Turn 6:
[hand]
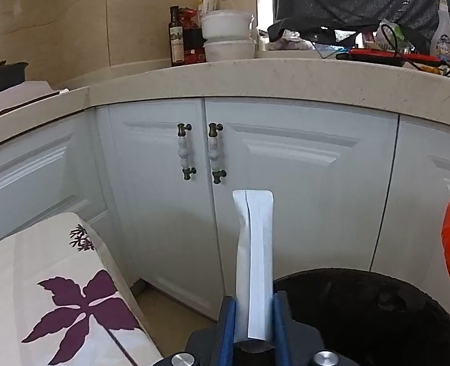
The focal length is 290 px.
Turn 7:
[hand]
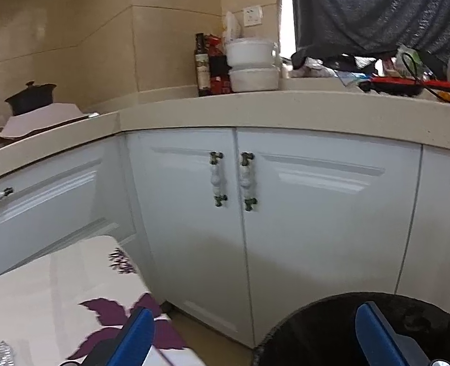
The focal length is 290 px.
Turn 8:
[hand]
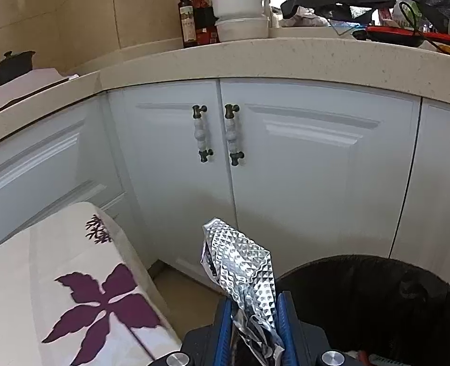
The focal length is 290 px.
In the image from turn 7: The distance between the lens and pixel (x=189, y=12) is nine hundred seventy-eight millimetres.
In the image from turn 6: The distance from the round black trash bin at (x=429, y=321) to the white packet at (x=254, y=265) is two hundred seventy-nine millimetres.
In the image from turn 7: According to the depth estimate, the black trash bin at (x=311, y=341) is three hundred thirteen millimetres from the camera.
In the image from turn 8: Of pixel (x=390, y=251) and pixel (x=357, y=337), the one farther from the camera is pixel (x=390, y=251).
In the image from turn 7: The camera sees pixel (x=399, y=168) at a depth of three hundred seventy-eight millimetres.
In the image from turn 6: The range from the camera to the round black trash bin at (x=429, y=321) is two hundred forty-three millimetres.
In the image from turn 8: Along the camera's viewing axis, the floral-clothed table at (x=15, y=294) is two hundred forty-four millimetres out.
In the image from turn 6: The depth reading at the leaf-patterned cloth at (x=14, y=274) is two hundred sixty-five millimetres.
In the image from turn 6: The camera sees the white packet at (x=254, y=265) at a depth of one hundred twenty-four millimetres.
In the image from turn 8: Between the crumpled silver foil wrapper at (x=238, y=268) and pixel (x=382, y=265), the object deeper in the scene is pixel (x=382, y=265).
